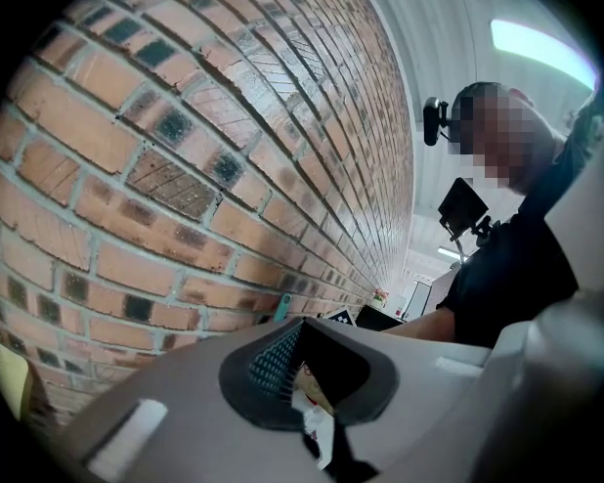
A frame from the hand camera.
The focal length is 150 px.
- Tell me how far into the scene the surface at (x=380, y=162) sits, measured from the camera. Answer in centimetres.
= 55.8
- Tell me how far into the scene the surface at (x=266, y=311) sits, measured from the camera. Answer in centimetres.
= 32.9
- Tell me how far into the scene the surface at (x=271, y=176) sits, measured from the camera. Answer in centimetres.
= 24.1
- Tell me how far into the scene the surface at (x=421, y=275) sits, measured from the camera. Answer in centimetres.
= 425.9
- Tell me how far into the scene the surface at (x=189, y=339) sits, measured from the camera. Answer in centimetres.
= 20.3
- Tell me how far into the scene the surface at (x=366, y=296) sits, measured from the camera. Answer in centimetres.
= 113.3
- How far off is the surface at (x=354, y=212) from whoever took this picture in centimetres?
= 49.6
